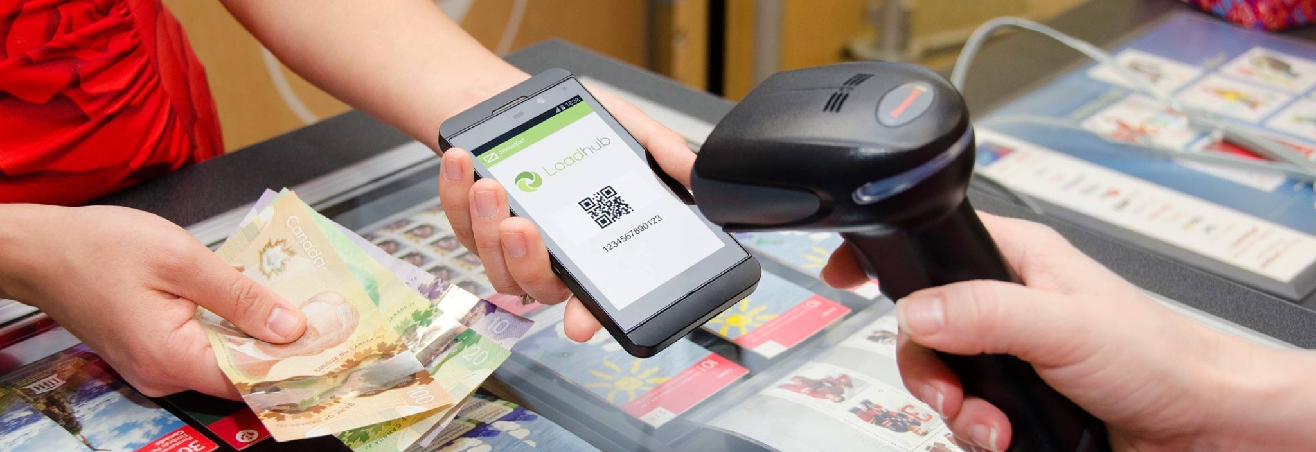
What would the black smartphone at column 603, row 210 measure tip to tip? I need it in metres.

0.14 m

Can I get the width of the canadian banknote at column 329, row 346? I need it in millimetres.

68 mm

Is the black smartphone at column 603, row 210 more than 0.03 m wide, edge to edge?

yes

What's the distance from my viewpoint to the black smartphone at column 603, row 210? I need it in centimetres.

66 cm

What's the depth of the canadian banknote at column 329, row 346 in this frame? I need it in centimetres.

64 cm

